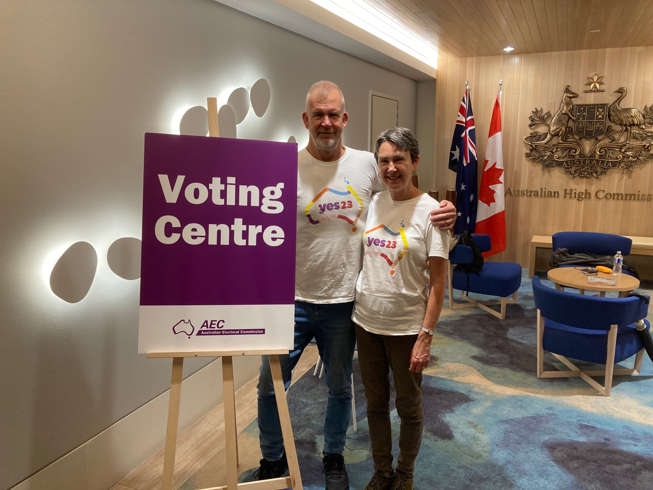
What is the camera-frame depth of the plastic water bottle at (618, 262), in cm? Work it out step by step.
Edge pixels: (619, 251), (616, 274)
Physical span parallel to the image plane: about 20.8 cm
Span in pixels = sqrt((619 - 616)^2 + (274 - 251)^2) = 23 px
Focal length: about 460 px
Distance = focal length * physical span / span in pixels = 460 * 20.8 / 23 = 416.0 cm
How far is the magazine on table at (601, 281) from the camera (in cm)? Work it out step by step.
Edge pixels: (587, 279), (616, 282)
Physical span parallel to the image plane: about 23.0 cm
Span in pixels = sqrt((616 - 587)^2 + (282 - 279)^2) = 29 px
Distance = focal length * physical span / span in pixels = 460 * 23.0 / 29 = 364.8 cm
